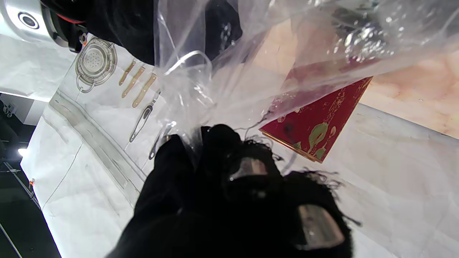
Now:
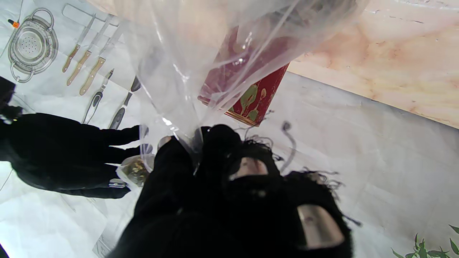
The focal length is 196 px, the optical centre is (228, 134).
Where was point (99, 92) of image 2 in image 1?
[150, 106]
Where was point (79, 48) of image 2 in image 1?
[135, 64]
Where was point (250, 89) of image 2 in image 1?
[320, 127]
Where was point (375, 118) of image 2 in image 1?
[447, 155]
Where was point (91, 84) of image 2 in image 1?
[143, 97]
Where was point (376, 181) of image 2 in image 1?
[447, 229]
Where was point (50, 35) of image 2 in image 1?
[111, 52]
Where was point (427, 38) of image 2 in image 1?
out of view
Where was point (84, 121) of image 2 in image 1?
[134, 131]
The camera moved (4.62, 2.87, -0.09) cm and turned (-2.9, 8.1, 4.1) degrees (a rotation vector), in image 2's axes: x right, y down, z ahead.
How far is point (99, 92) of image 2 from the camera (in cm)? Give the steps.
In image 1: (150, 106)
Lens distortion: small
Corrected for the turn = (150, 106) rotated by (2.9, -8.1, -4.1) degrees = (113, 101)
Disparity in x = 113 − 99 = 14 px
Pixels from centre = 113 − 228 = -115 px
Depth = (focal length × move right − pixels from centre × move ahead) ÷ disparity = (196 × 4.62 − (-115) × (-0.09)) ÷ 14 = (905.52 − 10.35) ÷ 14 = 895.17 ÷ 14 = 63.9 cm
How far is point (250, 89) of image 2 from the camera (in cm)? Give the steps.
In image 1: (320, 127)
Lens distortion: small
Corrected for the turn = (320, 127) rotated by (2.9, -8.1, -4.1) degrees = (287, 112)
Disparity in x = 287 − 250 = 37 px
Pixels from centre = 287 − 228 = 59 px
Depth = (focal length × move right − pixels from centre × move ahead) ÷ disparity = (196 × 4.62 − 59 × (-0.09)) ÷ 37 = (905.52 − (-5.31)) ÷ 37 = 910.83 ÷ 37 = 24.6 cm
